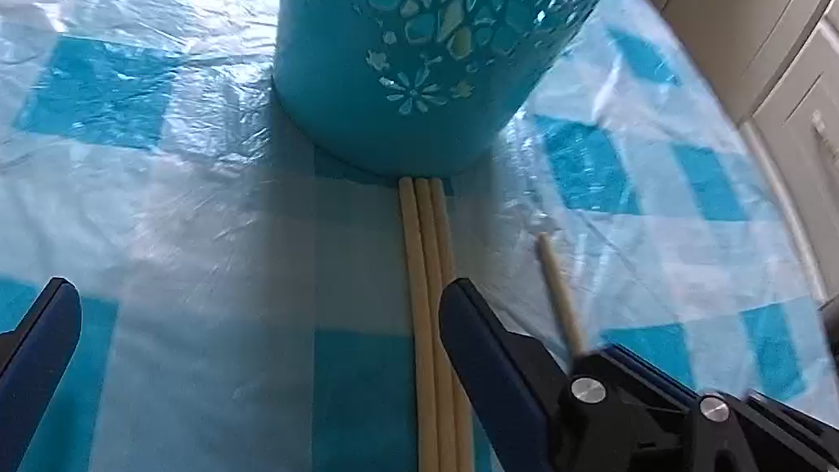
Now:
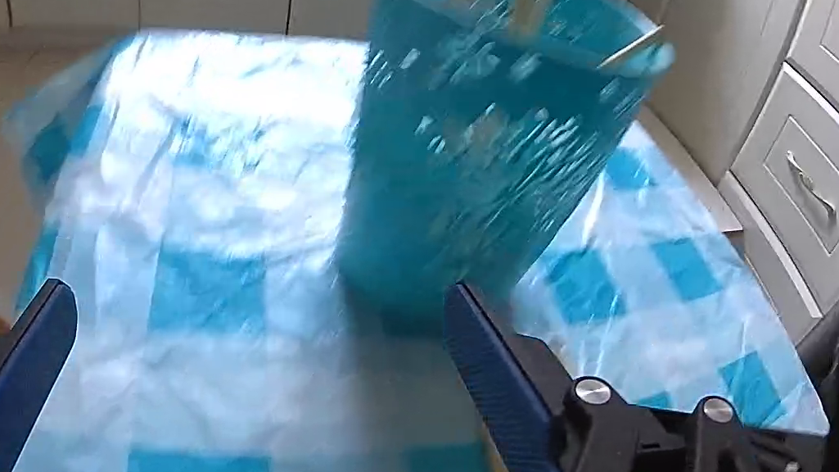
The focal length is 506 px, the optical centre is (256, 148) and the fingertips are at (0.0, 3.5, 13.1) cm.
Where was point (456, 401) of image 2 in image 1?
[391, 273]
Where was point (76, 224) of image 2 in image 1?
out of view
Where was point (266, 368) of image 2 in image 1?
[145, 188]
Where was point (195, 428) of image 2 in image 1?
[34, 251]
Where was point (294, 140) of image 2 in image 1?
out of view
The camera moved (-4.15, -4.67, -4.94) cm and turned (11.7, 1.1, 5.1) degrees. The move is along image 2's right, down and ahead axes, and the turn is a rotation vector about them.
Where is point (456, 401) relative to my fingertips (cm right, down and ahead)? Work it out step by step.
Same point in image 1: (391, 273)
Lens distortion: too large to triangulate
Estimated depth ~ 19.4 cm
Right of the camera ~ 9.0 cm
Down from the camera ~ 11.4 cm
Offset = (right, down, depth) - fingertips = (9.0, 11.4, 19.4) - (0.0, 3.5, 13.1) = (9.0, 7.9, 6.3) cm
Would closing now pinch that exact spot? no
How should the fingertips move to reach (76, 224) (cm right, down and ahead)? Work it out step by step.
Same point in image 1: out of view, so can't triangulate
Estimated depth ~ 25.3 cm
Right of the camera ~ -9.5 cm
Down from the camera ~ 4.0 cm
Offset = (right, down, depth) - fingertips = (-9.5, 4.0, 25.3) - (0.0, 3.5, 13.1) = (-9.5, 0.5, 12.2) cm
Would closing now pinch that exact spot? no
